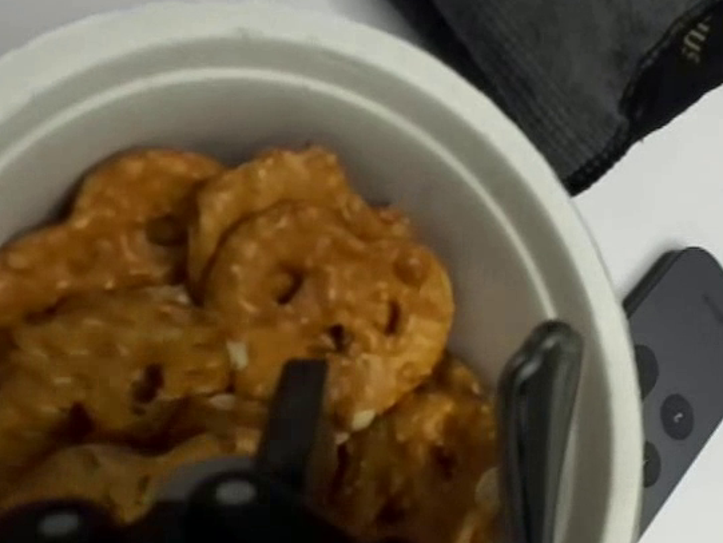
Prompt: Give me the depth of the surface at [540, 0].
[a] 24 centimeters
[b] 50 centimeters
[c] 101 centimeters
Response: a

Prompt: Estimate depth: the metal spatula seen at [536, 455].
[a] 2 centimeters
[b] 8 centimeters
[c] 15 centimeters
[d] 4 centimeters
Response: c

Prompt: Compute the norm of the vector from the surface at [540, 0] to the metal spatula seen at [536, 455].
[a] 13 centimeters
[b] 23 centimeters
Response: a

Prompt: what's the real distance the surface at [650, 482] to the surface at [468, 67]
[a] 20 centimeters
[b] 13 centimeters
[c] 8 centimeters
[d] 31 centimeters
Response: b

